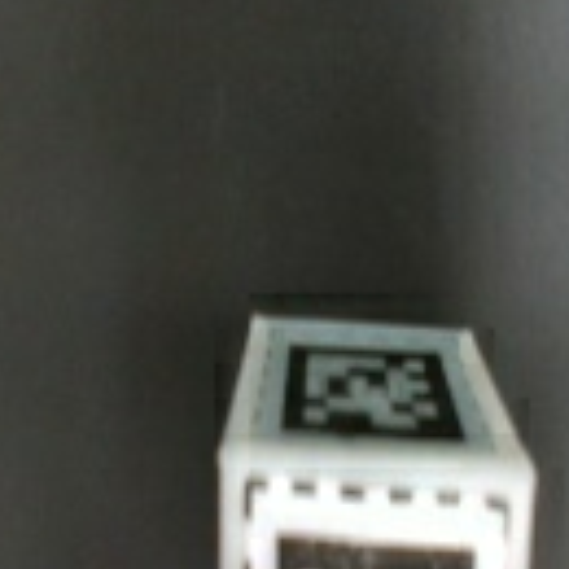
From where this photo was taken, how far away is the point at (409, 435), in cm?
around 7.0 centimetres

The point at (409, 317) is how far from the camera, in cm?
around 9.6 centimetres

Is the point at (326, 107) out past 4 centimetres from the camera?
yes

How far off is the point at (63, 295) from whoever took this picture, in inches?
around 3.9 inches

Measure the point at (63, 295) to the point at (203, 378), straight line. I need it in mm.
around 20 millimetres

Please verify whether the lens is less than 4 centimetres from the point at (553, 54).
no

